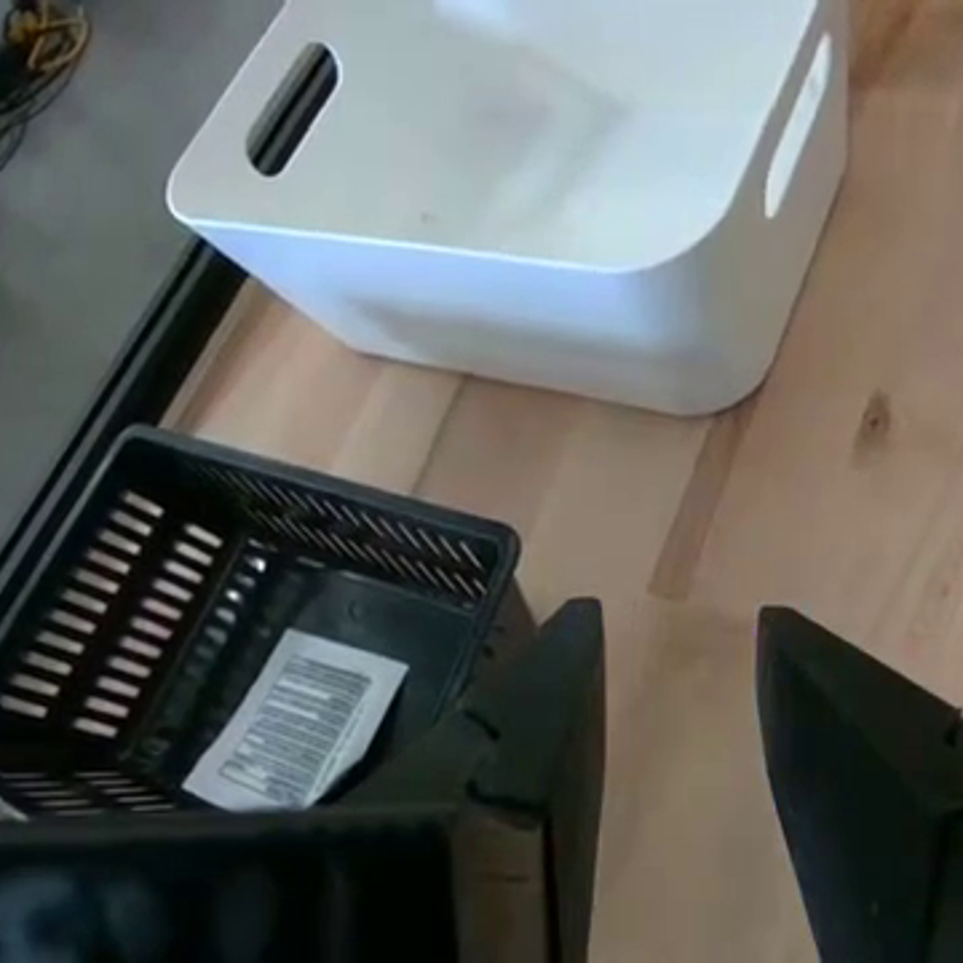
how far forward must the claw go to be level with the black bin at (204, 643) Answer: 16 centimetres
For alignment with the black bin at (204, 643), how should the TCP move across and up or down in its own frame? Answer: 15 centimetres left and 9 centimetres down
